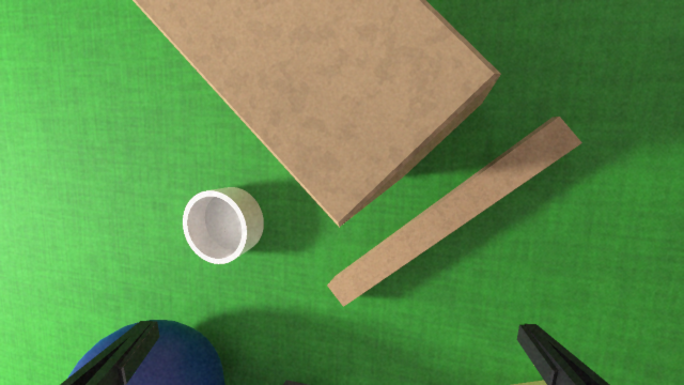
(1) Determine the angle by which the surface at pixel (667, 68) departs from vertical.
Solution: Approx. 90°.
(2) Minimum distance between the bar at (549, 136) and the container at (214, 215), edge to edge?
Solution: Approx. 3.9 centimeters.
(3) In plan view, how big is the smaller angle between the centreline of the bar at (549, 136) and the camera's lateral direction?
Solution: Approx. 40°.
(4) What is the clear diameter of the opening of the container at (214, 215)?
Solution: Approx. 2.8 centimeters.
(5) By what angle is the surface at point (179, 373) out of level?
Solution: Approx. 77°.
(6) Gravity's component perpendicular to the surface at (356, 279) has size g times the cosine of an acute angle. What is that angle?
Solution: Approx. 0°.
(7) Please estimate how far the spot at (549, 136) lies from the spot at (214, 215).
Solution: Approx. 14.4 centimeters.
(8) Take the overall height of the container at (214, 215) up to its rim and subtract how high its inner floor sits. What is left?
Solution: Approx. 1.2 centimeters.
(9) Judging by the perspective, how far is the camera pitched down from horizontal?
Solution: Approx. 70°.
